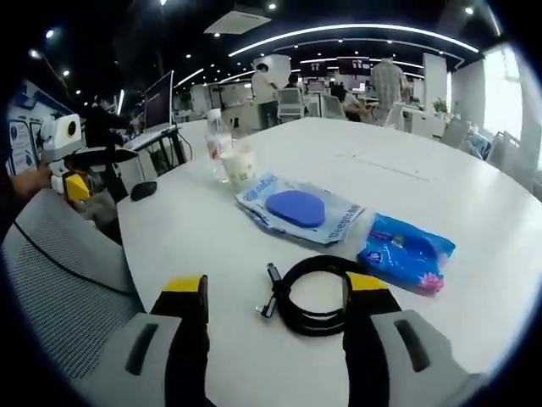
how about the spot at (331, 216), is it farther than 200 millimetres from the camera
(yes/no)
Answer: Yes
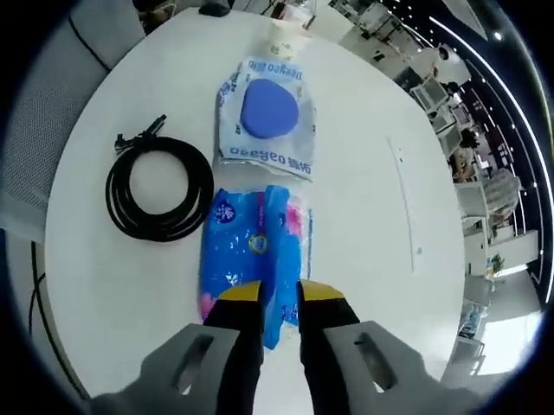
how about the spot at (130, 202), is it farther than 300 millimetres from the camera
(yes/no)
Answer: No
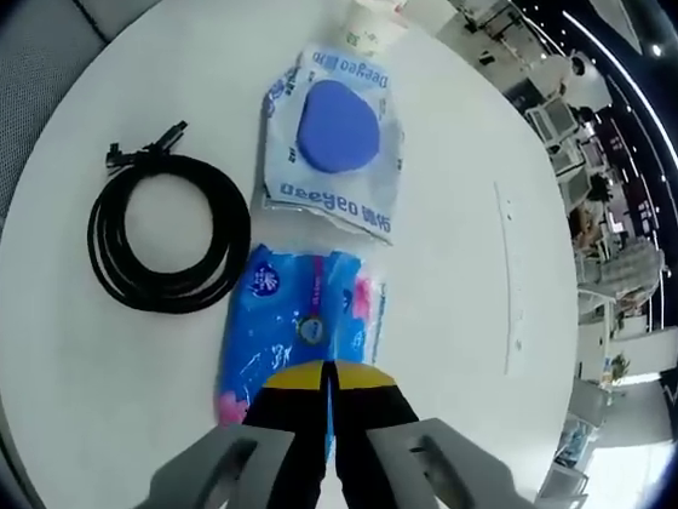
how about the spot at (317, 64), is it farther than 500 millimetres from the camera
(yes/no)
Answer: No
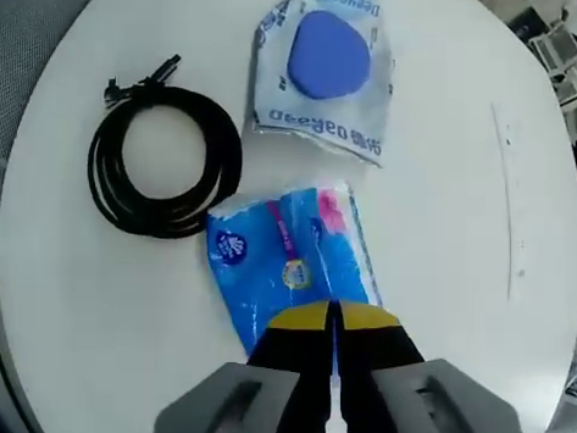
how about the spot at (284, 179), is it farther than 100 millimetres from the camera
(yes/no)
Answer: Yes
